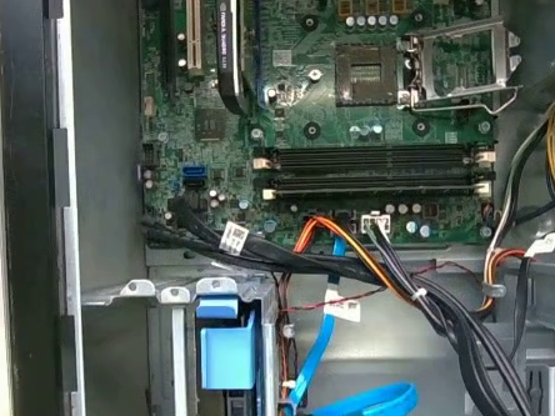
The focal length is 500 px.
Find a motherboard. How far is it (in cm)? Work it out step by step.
Pixel: (284, 74)
Edge pixels: (143, 97), (490, 97)
Size in pixels = 490 - 143 = 347 px
Physical size ~ 23.6 cm
Distance = focal length * physical size / size in pixels = 500 * 23.6 / 347 = 34.0 cm
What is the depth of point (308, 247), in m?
0.32
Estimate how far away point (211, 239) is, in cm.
28.6
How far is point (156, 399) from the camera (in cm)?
37.1
